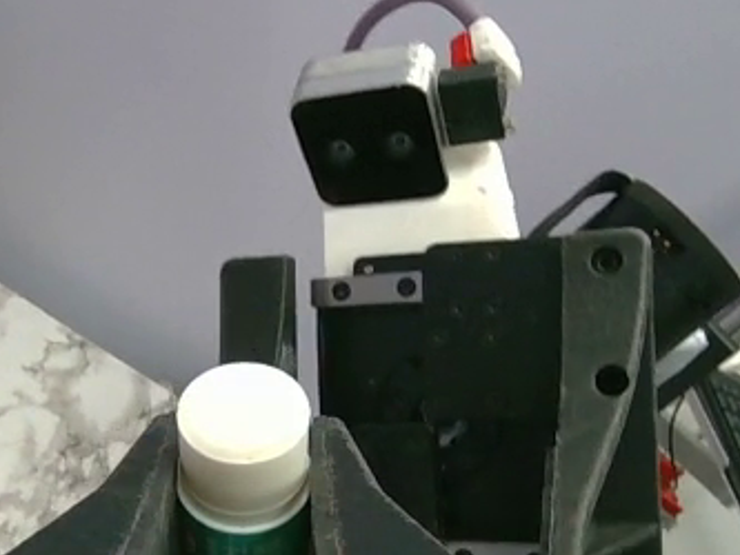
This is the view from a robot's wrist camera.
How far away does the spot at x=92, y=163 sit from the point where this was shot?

roughly 79.6 cm

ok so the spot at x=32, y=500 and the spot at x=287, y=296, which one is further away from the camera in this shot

the spot at x=32, y=500

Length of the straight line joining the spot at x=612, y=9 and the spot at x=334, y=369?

roughly 57.1 cm

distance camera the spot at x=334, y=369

roughly 26.6 cm

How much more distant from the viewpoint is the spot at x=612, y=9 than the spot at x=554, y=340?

roughly 50.3 cm

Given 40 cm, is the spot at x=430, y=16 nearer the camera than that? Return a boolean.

false

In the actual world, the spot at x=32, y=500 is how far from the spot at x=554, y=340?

roughly 54.7 cm

